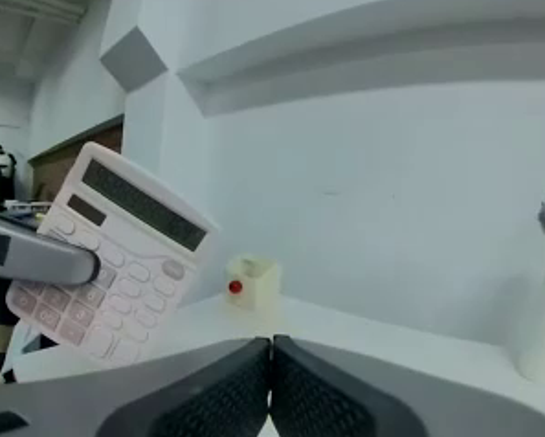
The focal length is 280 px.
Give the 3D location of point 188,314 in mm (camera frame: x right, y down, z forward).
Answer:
(-190, 218, 597)

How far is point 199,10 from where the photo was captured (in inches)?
33.59

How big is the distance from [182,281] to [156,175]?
2.912 ft

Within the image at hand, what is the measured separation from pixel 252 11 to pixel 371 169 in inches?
22.93

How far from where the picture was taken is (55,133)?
244.7 centimetres

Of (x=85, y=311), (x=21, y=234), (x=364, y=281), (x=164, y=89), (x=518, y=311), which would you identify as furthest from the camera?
(x=164, y=89)

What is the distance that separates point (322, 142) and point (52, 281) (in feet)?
2.363

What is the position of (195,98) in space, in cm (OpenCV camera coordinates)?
(-30.9, -47.5, 102.1)

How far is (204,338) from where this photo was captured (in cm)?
50.9

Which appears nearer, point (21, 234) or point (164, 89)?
point (21, 234)

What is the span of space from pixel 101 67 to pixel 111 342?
214.5cm

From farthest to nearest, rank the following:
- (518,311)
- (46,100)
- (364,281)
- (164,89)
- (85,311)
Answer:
(46,100) > (164,89) > (364,281) > (518,311) > (85,311)

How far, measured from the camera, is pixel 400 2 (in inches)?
18.57

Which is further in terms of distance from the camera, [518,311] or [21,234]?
[518,311]

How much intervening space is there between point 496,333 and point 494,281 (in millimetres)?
123

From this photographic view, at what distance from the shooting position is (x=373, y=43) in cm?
64.4

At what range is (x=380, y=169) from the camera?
2.184 ft

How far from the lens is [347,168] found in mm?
721

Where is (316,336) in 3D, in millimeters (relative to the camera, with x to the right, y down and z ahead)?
(88, 240, 535)

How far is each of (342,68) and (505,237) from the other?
60.2 cm

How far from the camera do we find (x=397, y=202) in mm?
645

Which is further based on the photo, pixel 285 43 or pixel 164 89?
pixel 164 89

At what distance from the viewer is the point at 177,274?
0.186m
